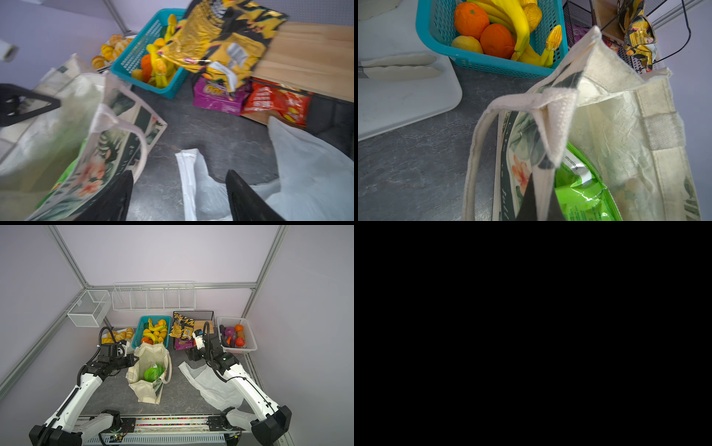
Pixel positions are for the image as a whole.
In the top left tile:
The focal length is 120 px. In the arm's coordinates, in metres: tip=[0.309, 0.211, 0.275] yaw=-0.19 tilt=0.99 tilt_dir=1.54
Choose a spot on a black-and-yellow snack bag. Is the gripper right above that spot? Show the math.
Black-and-yellow snack bag: at (220, 38)
Where the gripper would land: (202, 178)
Error right in the image ≈ 0.067 m
Error up in the image ≈ 0.205 m
Image right, in the arm's axes = (cos(yaw), sin(yaw)) = (cos(-0.19), sin(-0.19)) = (0.982, -0.189)
Image up, in the arm's axes = (-sin(yaw), cos(yaw)) = (0.189, 0.982)
Move = error right × image right + error up × image up = 0.067 × (0.982, -0.189) + 0.205 × (0.189, 0.982) = (0.105, 0.189) m
Target = tip + move = (0.309, 0.211) + (0.105, 0.189) = (0.414, 0.400) m
Distance to move = √(0.105² + 0.189²) = 0.216 m
Lined up (within 0.02 m)? 0.216 ≥ 0.02, so no
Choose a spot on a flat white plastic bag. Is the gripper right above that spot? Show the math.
Flat white plastic bag: at (316, 162)
Where the gripper would land: (202, 178)
Error right in the image ≈ 0.231 m
Error up in the image ≈ 0.023 m
Image right, in the arm's axes = (cos(yaw), sin(yaw)) = (cos(-0.19), sin(-0.19)) = (0.982, -0.189)
Image up, in the arm's axes = (-sin(yaw), cos(yaw)) = (0.189, 0.982)
Move = error right × image right + error up × image up = 0.231 × (0.982, -0.189) + 0.023 × (0.189, 0.982) = (0.231, -0.021) m
Target = tip + move = (0.309, 0.211) + (0.231, -0.021) = (0.540, 0.190) m
Distance to move = √(0.231² + (-0.021)²) = 0.232 m
Lined up (within 0.02 m)? 0.232 ≥ 0.02, so no
